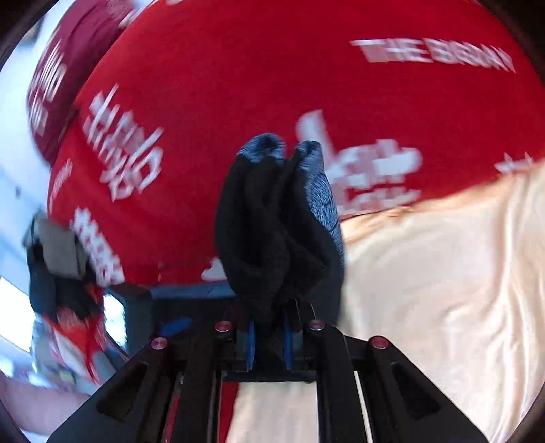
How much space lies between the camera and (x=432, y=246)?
234mm

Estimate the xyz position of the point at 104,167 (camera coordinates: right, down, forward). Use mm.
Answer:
(-380, -148, 359)

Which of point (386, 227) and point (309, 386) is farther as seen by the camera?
point (386, 227)

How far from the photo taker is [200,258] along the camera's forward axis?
44.2cm

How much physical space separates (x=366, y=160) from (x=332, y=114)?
7.2 cm

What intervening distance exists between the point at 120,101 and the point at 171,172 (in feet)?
0.613

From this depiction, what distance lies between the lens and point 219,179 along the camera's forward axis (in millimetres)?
305

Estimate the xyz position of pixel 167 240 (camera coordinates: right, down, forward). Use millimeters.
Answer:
(-219, 19, 420)

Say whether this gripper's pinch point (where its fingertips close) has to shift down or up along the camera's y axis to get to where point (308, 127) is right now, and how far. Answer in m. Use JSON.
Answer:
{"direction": "up", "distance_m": 0.165}

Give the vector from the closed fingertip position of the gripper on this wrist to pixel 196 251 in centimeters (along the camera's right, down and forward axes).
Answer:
(-15.2, 0.5, 29.3)

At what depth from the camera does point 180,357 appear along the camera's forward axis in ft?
0.209

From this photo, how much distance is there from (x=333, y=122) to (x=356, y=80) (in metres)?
0.063

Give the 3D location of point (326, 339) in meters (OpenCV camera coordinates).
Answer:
(0.022, 0.040, 0.068)

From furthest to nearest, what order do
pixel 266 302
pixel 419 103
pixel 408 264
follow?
pixel 408 264 > pixel 419 103 > pixel 266 302

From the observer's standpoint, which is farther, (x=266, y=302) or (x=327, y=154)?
(x=327, y=154)

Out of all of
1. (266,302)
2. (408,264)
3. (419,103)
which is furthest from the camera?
(408,264)

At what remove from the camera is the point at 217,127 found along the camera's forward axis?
259mm

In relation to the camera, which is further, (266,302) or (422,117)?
(422,117)

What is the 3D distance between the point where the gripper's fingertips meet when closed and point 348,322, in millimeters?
168

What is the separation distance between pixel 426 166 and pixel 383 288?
0.594 feet

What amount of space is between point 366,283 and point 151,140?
40.6 centimetres

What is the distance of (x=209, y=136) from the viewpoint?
0.269 meters

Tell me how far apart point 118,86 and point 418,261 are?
0.573 metres

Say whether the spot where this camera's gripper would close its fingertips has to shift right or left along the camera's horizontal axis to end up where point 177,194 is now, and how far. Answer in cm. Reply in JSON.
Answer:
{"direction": "left", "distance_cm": 16.0}

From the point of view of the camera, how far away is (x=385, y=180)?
0.246 m

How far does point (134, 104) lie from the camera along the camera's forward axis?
261mm

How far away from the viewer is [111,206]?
16.69 inches
